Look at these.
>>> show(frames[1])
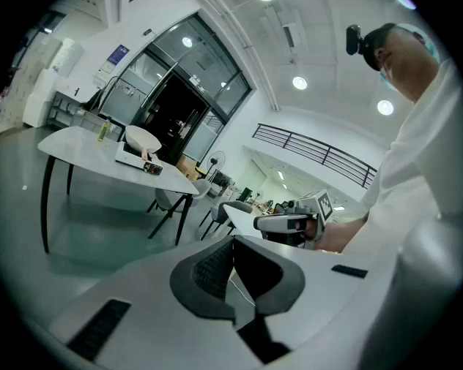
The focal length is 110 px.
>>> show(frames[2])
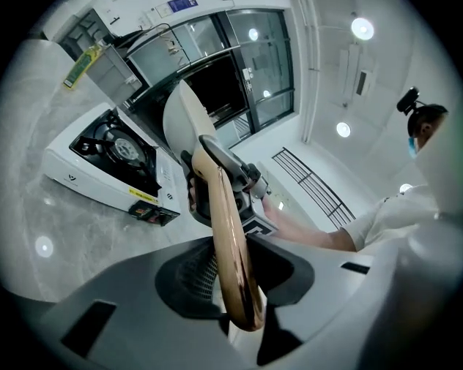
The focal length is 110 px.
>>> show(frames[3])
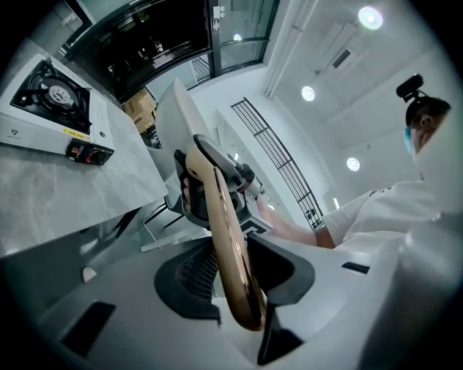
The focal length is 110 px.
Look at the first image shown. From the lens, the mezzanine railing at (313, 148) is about 3.1 meters away.
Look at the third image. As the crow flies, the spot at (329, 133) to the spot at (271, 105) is 2.4 meters.
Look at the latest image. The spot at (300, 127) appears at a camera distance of 3.6 meters.
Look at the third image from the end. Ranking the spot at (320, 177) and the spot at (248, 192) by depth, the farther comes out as the spot at (248, 192).
